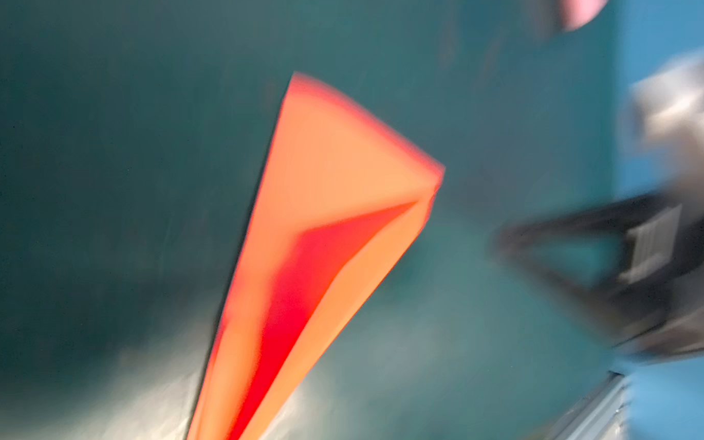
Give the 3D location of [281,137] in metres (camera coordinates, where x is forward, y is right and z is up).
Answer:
(0.167, -0.031, 0.034)

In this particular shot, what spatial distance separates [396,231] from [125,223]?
5.16 inches

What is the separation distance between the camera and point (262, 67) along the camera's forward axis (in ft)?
0.54

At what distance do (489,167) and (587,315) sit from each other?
13.6cm

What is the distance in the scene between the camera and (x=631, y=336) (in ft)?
0.45

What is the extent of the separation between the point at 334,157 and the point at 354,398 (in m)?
0.12

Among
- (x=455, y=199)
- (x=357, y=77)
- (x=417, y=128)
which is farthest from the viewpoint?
(x=455, y=199)

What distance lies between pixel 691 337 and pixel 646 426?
525 millimetres

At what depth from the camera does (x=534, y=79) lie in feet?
0.98

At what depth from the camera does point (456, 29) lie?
0.782 feet

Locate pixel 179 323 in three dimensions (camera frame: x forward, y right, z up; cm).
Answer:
(14.1, -6.9, -3.9)

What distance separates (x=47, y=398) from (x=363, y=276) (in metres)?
0.13

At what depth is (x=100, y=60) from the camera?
5.18 inches

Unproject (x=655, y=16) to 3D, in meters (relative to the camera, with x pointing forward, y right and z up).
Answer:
(0.389, 0.346, 0.215)

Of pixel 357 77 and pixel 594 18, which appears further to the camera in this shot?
pixel 594 18

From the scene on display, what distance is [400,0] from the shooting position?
0.689ft

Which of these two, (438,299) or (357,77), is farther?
(438,299)

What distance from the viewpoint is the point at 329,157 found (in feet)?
0.59

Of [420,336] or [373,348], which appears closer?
[373,348]

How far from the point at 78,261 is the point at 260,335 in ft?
0.23

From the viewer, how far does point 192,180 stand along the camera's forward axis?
146mm

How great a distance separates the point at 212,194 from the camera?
5.90 inches

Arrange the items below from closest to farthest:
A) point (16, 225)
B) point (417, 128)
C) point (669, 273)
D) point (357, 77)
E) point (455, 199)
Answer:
point (16, 225) < point (669, 273) < point (357, 77) < point (417, 128) < point (455, 199)
